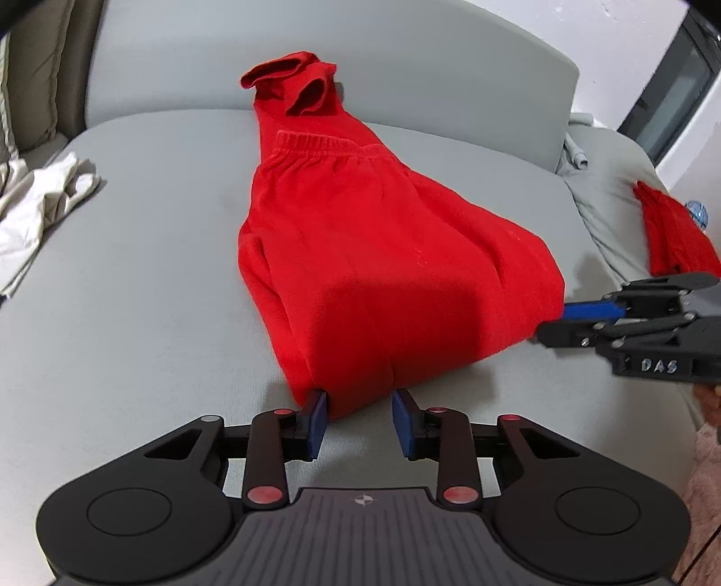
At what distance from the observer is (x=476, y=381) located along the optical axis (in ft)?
0.66

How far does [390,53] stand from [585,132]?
396 mm

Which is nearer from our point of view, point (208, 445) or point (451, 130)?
point (208, 445)

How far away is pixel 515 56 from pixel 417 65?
7.30 inches

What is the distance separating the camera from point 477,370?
0.678ft

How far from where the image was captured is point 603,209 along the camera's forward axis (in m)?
0.42

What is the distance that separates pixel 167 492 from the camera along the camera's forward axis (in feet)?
0.17

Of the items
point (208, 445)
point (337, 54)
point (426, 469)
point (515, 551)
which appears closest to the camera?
point (515, 551)

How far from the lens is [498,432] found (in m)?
0.09

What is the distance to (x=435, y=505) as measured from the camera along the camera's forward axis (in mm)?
55

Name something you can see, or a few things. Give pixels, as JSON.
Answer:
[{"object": "grey sofa", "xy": [149, 280]}]

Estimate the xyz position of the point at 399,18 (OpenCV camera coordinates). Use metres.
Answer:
(0.052, -0.429, 0.362)

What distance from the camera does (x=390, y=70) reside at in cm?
41.6

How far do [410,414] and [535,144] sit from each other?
23.37 inches

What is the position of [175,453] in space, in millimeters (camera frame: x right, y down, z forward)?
(-51, 40, 74)

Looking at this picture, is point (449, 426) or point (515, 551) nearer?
point (515, 551)

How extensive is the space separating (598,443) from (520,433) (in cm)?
18.6

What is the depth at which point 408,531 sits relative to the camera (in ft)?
0.16
